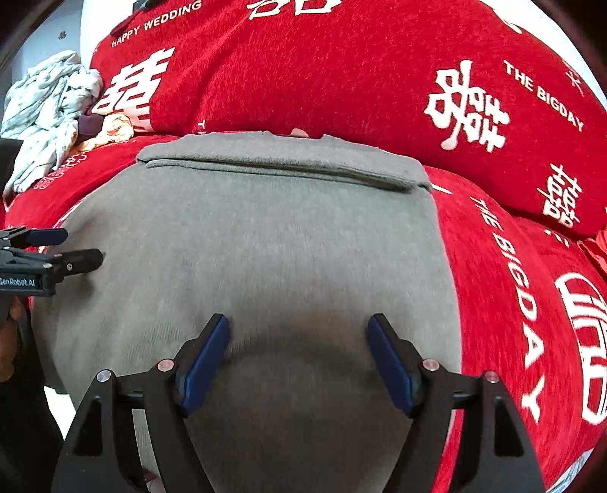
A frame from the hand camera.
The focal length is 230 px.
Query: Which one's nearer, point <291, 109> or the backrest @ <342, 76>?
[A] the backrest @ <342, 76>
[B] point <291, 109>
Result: A
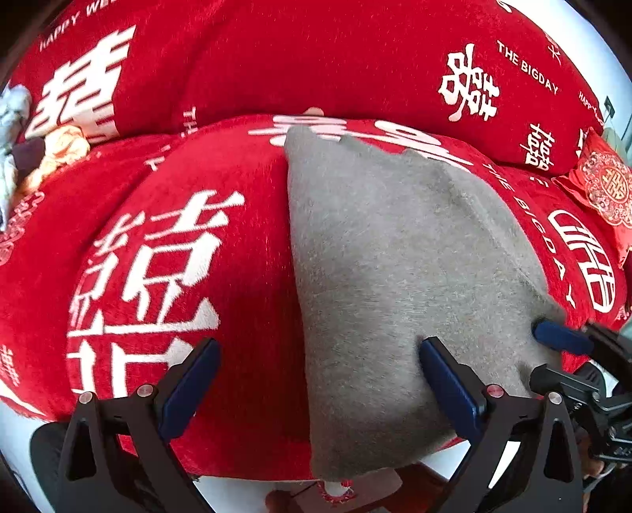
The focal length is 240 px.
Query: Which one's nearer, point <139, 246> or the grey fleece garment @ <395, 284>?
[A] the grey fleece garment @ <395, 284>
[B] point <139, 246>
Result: A
